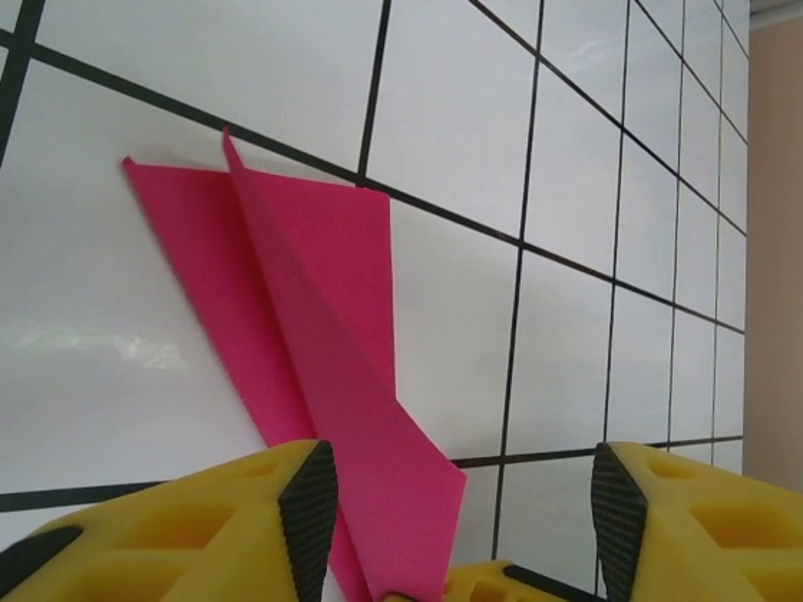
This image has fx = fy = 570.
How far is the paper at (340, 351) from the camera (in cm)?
16.9
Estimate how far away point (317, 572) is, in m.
0.086
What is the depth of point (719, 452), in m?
0.490
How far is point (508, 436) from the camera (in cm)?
26.0
